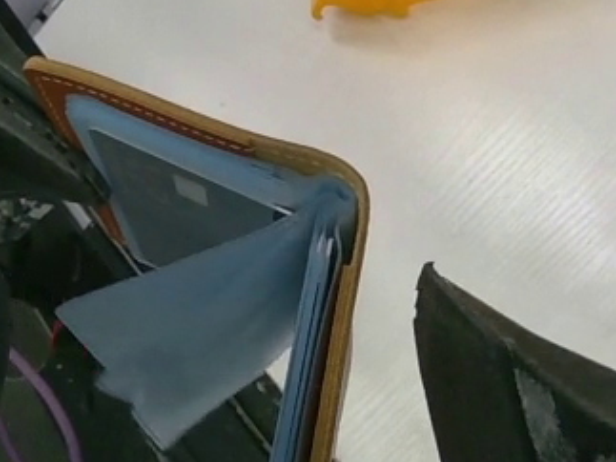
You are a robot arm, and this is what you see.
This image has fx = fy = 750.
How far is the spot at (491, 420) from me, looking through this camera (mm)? Approx. 108 millimetres
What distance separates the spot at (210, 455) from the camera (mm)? Approx. 506 millimetres
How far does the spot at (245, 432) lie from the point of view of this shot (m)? Approx. 0.500 metres
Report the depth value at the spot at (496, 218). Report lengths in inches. Approx. 18.0 inches
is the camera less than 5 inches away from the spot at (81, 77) No
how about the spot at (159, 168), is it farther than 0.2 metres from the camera No
